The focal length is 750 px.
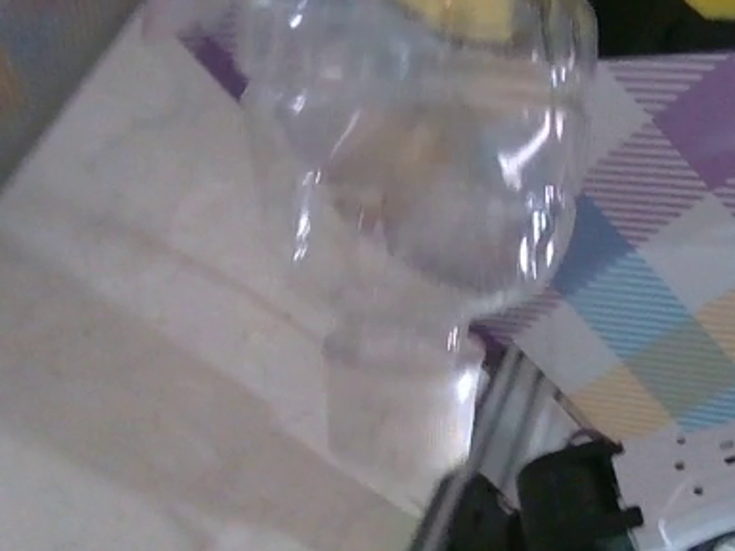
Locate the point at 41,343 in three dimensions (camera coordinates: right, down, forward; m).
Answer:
(-0.179, 0.038, 0.425)

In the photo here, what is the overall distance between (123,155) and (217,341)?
0.159 metres

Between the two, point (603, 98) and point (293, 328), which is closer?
point (293, 328)

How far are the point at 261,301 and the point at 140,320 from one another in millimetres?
107

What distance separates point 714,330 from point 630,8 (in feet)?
1.993

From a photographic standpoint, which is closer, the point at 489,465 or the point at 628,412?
the point at 489,465

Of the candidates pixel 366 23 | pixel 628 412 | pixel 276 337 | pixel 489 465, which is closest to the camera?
pixel 366 23

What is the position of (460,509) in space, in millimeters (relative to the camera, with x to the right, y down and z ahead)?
(71, 179, 561)

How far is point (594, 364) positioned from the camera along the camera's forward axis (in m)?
0.766

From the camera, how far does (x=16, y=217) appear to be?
46.8 cm

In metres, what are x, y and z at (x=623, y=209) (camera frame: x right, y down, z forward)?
(0.241, -0.062, 0.696)

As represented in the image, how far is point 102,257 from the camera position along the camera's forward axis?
0.493 meters

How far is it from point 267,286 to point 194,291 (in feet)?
0.231

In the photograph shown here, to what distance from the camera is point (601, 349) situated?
75.7 centimetres

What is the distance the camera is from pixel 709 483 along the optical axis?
0.406m

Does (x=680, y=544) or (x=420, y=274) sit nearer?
(x=420, y=274)

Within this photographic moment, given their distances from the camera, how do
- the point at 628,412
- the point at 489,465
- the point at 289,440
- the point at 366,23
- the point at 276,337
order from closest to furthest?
the point at 366,23 → the point at 289,440 → the point at 276,337 → the point at 489,465 → the point at 628,412

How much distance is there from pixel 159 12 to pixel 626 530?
350 mm

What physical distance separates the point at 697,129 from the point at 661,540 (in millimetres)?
388

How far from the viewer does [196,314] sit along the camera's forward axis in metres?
0.515

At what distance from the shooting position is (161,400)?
454 millimetres

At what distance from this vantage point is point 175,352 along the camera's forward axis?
1.582 feet

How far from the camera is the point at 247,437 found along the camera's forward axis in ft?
1.570
